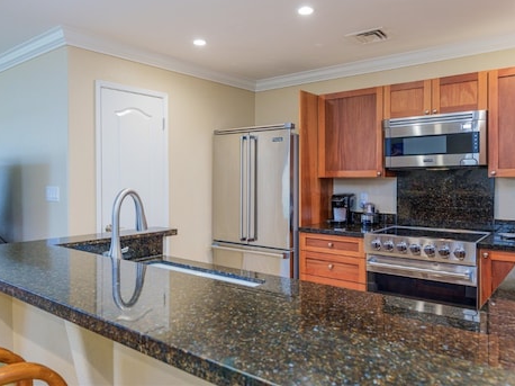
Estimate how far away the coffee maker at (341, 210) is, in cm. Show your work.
Edges: (343, 193), (343, 223)
Real span: about 28.7 cm
Span in the image = 223 - 193 = 30 px
Focal length: about 410 px
Distance from the camera = focal length * real span / span in the image = 410 * 28.7 / 30 = 392.2 cm
